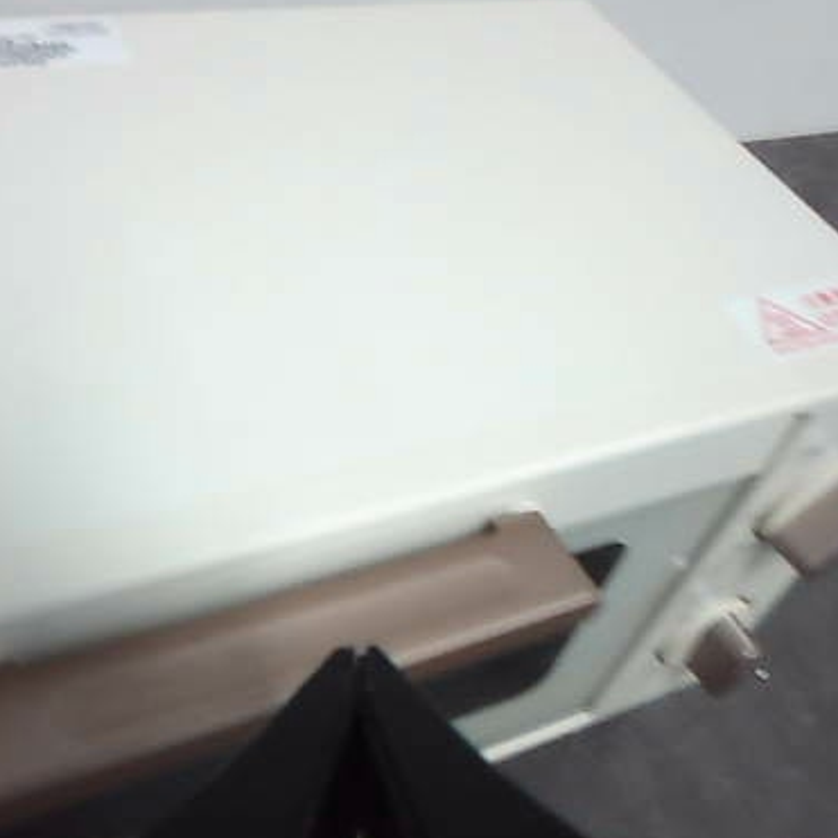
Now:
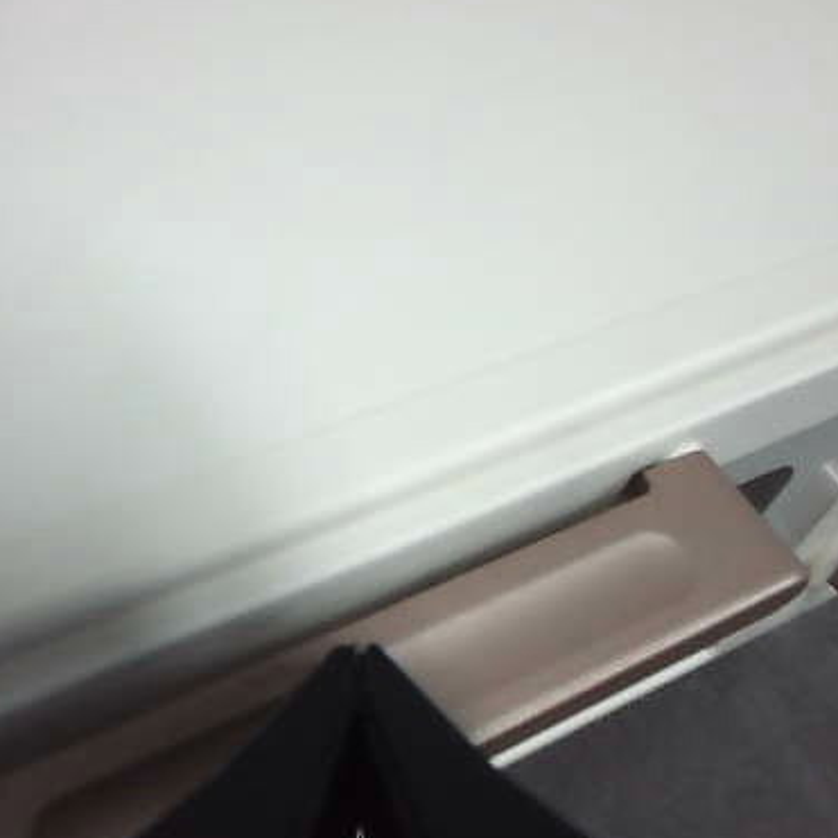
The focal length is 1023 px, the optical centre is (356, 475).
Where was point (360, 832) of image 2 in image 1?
on the gripper
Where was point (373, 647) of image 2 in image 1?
on the gripper
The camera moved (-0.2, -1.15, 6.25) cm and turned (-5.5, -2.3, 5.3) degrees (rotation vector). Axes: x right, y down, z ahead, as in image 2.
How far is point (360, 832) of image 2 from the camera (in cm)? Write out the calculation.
Same point in image 1: it moves with the camera, so can't triangulate
Depth ≈ 11.8 cm
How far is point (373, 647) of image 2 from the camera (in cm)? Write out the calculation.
Same point in image 1: it moves with the camera, so can't triangulate
Depth ≈ 13.0 cm
